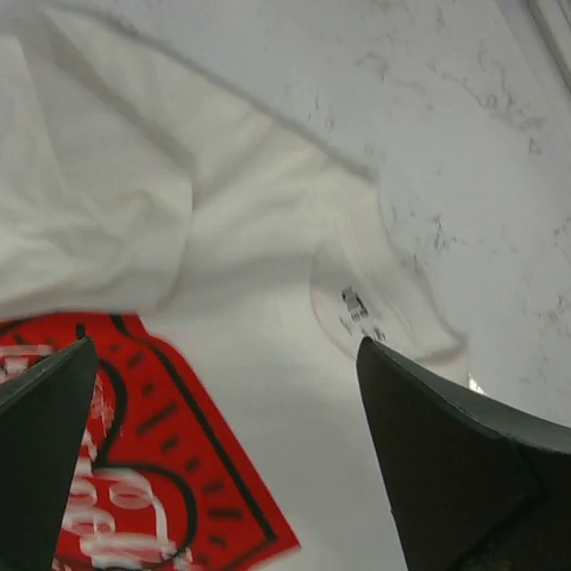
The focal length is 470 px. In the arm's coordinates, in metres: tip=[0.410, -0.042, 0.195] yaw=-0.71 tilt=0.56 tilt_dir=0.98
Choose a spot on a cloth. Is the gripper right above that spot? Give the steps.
Cloth: pixel (152, 196)
Going straight down, the gripper lands at: (245, 235)
Error right in the picture ≈ -0.063 m
Error up in the picture ≈ 0.026 m
Picture right, in the arm's axes = (cos(yaw), sin(yaw)) = (cos(-0.71), sin(-0.71)) = (0.758, -0.652)
Picture up, in the arm's axes = (-sin(yaw), cos(yaw)) = (0.652, 0.758)
Move = error right · picture right + error up · picture up = -0.063 · (0.758, -0.652) + 0.026 · (0.652, 0.758) = (-0.031, 0.061) m
Goal = tip + move = (0.410, -0.042) + (-0.031, 0.061) = (0.379, 0.019) m
Distance to move = √((-0.031)² + 0.061²) = 0.068 m
Lined up (within 0.02 m)? 0.068 ≥ 0.02, so no
